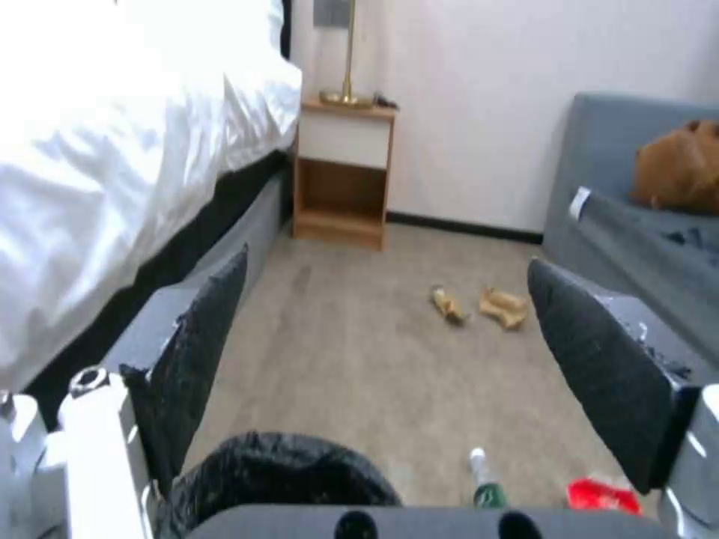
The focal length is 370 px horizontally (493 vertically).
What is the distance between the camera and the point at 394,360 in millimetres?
1023

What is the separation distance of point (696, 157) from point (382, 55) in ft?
3.992

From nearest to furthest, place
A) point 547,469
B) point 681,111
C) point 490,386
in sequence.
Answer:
point 547,469, point 490,386, point 681,111

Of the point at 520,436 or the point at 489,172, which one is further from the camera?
the point at 489,172

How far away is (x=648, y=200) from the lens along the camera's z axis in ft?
4.255

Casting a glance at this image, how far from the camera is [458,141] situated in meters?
1.761

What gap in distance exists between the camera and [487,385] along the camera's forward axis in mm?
984

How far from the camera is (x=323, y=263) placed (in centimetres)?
143.3

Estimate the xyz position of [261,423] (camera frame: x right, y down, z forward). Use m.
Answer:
(-0.218, 0.257, 0.804)

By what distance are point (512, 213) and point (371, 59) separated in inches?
35.33

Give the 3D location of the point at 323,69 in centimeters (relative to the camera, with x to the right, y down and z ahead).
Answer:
(-17.0, -69.5, 170.2)

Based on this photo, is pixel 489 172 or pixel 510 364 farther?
pixel 489 172

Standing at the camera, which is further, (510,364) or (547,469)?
(510,364)

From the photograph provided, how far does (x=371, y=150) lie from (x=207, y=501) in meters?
1.236

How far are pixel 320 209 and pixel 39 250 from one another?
133.3cm

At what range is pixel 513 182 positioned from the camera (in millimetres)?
1798

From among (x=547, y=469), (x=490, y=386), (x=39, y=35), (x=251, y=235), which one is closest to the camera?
(x=39, y=35)

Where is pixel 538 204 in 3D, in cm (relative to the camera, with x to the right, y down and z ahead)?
(89.3, -23.8, 182.0)

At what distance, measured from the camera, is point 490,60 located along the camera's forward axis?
165.3 centimetres

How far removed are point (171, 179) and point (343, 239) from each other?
1.007m

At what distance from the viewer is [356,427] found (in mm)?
824

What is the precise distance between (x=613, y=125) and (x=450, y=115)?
0.684m

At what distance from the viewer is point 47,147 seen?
0.394 metres
